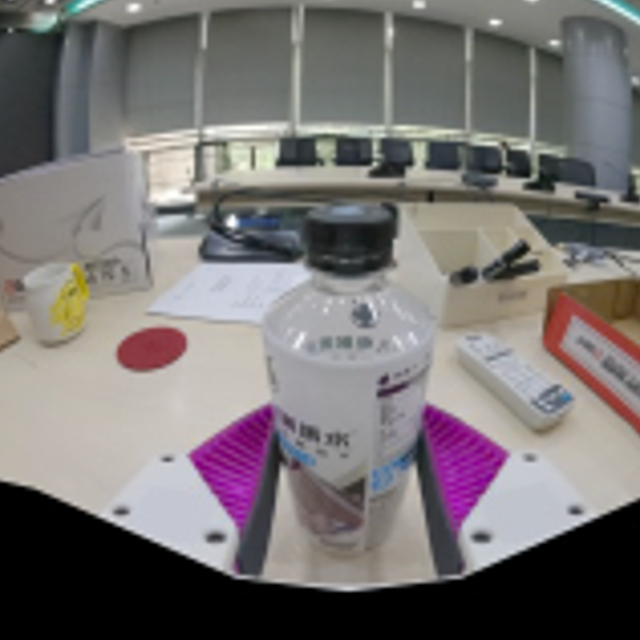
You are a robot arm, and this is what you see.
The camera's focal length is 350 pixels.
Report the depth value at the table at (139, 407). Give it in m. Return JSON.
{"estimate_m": 0.30}
